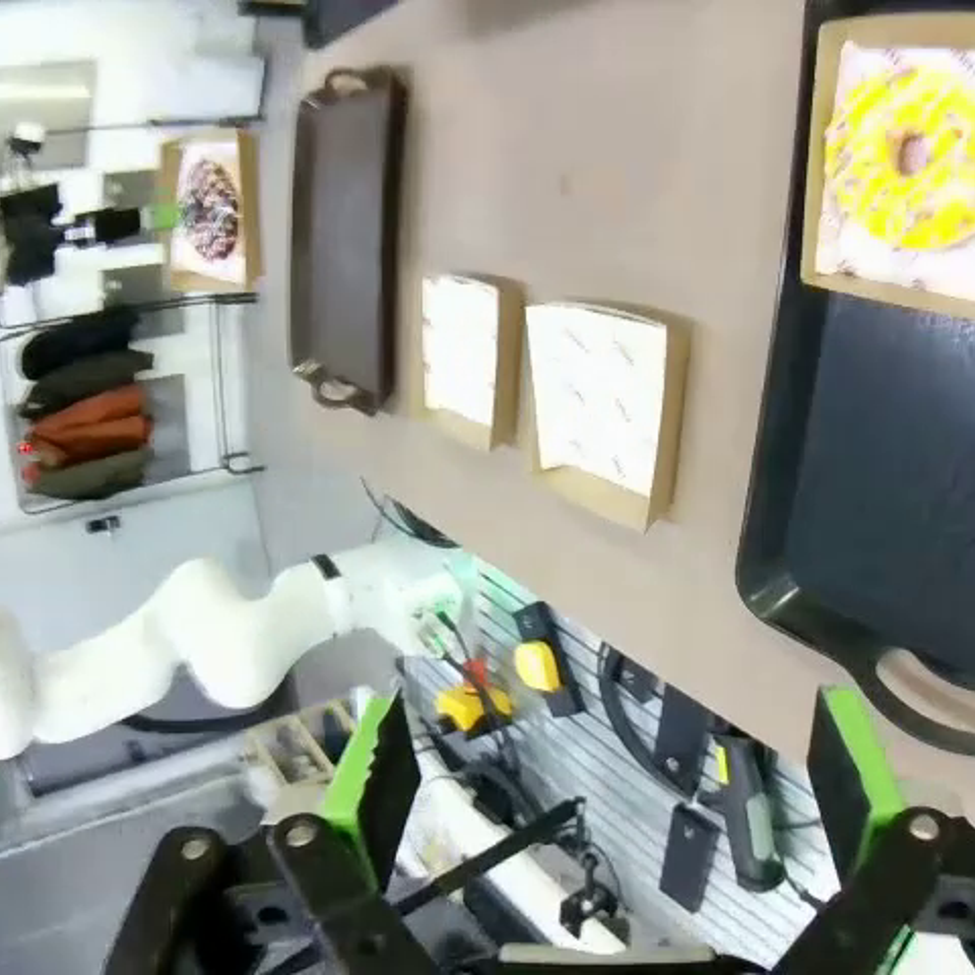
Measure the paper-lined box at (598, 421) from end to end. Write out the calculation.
Actual span ≈ 15.0 cm
Edge pixels: (591, 508), (609, 310)
Span in pixels = √((609 − 591)² + (508 − 310)²) = 199 px
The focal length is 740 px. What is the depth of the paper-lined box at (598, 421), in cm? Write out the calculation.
Distance = focal length × actual span ÷ span in pixels = 740 × 15.0 ÷ 199 = 55.8 cm
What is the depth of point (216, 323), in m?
3.600
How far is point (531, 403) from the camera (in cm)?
61.0
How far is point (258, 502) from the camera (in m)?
3.991
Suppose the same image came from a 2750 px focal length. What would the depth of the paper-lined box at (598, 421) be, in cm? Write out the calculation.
Distance = focal length × actual span ÷ span in pixels = 2750 × 15.0 ÷ 199 = 207.3 cm
